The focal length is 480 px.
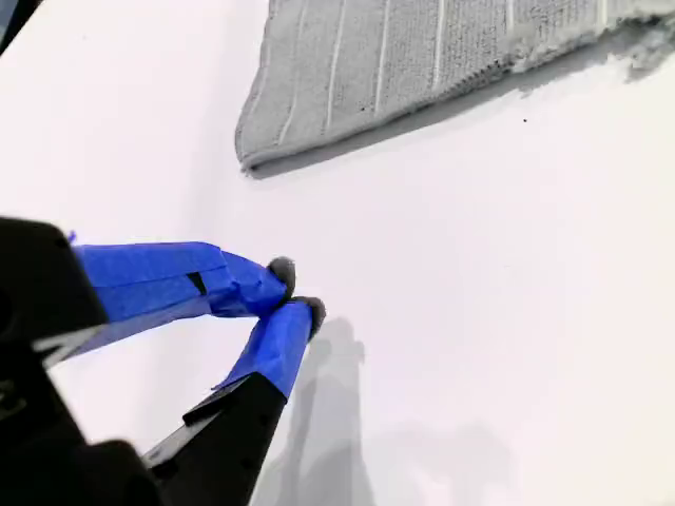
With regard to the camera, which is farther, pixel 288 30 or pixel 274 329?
pixel 288 30

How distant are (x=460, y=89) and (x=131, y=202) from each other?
0.748ft

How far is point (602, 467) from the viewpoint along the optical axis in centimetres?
10.1

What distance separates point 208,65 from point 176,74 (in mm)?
42

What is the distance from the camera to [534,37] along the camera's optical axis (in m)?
0.140

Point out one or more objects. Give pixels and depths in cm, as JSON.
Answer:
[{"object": "frayed tag", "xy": [533, 40], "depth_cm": 14.0}]

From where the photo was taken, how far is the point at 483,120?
0.486ft

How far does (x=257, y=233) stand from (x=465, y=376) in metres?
0.112

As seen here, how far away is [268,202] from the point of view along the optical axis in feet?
0.683

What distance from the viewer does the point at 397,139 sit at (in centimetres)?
17.0

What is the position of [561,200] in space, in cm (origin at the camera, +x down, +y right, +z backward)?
(-1.4, 5.7, -12.4)

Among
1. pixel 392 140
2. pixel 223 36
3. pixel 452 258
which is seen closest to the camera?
pixel 452 258

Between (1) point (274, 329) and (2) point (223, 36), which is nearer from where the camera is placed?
(1) point (274, 329)

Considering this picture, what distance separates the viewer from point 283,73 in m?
0.235

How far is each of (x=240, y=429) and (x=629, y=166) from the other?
107mm

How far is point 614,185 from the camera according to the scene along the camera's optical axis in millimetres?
117

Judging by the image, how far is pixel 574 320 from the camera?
0.373 ft

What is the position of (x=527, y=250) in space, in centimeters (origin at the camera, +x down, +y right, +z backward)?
(-0.1, 4.9, -12.6)
